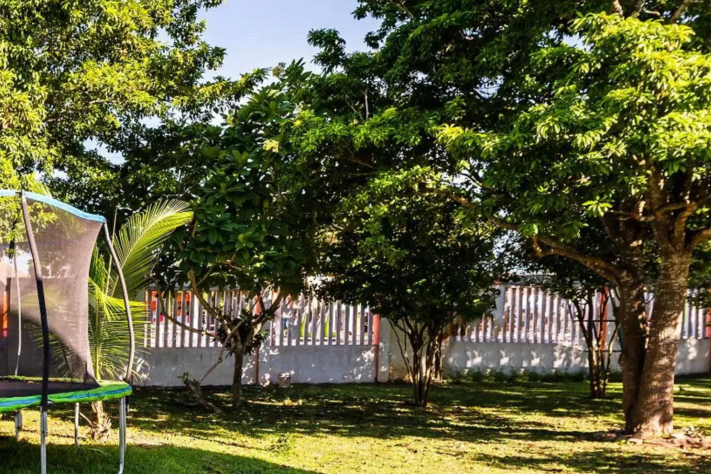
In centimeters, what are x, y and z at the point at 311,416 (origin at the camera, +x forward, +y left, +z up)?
(998, 56, -221)

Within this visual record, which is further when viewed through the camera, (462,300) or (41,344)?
(462,300)

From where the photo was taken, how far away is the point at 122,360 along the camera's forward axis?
7360mm

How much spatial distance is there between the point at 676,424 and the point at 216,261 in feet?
18.9

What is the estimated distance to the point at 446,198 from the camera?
318 inches

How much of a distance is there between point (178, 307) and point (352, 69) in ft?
17.5

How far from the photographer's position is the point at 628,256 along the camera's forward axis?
28.6 feet

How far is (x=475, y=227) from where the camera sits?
9.25 m

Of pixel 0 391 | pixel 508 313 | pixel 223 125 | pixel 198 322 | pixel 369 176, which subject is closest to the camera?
pixel 0 391

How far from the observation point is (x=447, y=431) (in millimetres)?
9282

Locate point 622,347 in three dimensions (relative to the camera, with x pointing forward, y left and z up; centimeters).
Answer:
(920, -295, -122)

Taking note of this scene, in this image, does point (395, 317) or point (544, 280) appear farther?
point (544, 280)

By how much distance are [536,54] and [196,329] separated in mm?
6646

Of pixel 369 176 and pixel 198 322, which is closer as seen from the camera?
pixel 369 176

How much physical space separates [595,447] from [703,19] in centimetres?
425

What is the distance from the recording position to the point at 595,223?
927 cm

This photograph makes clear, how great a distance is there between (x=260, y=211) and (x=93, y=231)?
2.63 m

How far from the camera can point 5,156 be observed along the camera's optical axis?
7.76m

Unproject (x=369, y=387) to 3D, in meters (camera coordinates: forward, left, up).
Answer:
(13.51, -0.21, -2.50)

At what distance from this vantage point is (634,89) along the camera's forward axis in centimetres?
590

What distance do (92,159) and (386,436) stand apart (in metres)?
4.71

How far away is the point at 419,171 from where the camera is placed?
7.31m

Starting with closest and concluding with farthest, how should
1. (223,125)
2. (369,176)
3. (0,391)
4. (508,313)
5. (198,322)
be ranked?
(0,391) < (369,176) < (223,125) < (198,322) < (508,313)
